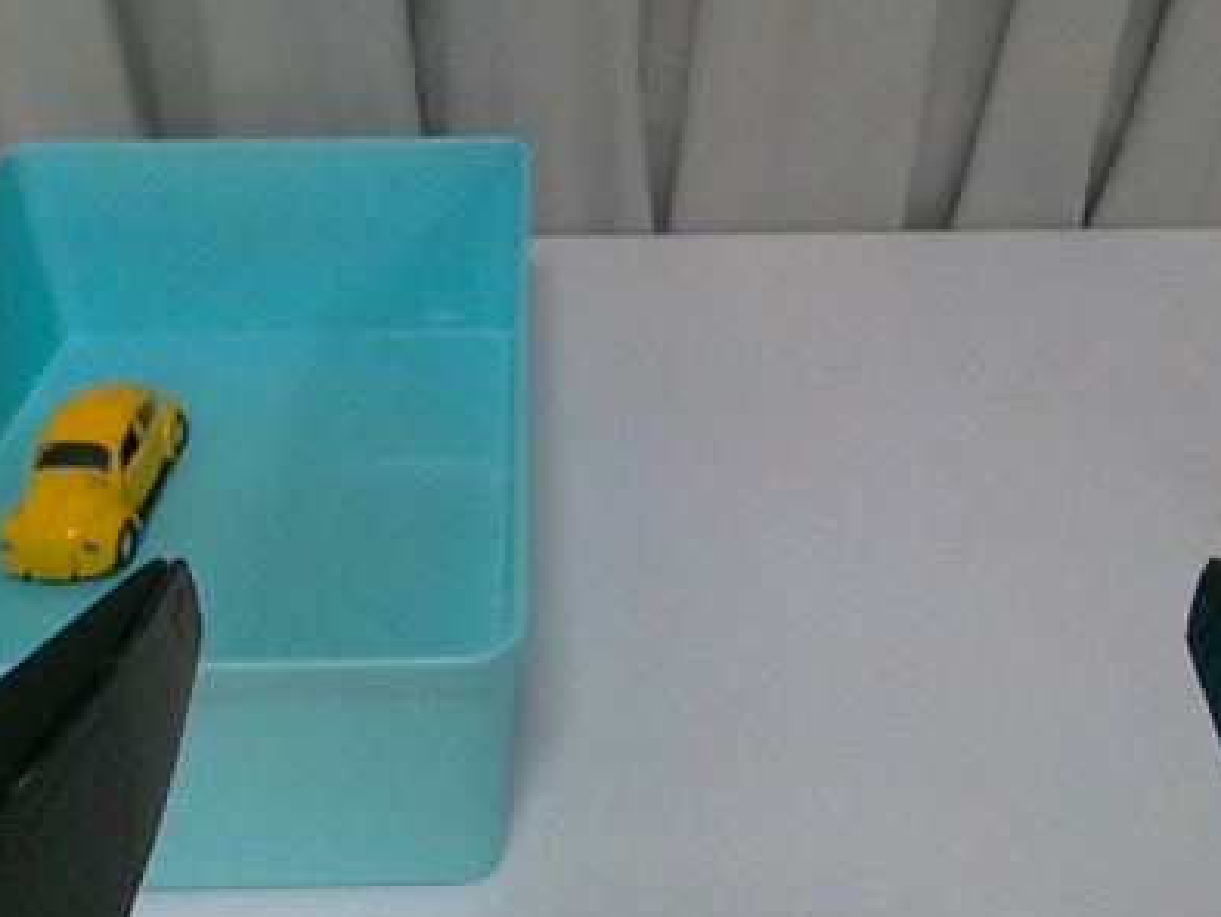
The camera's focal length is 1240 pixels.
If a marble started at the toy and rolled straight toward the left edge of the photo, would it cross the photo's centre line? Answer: no
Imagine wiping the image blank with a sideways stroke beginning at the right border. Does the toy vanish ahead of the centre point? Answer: no
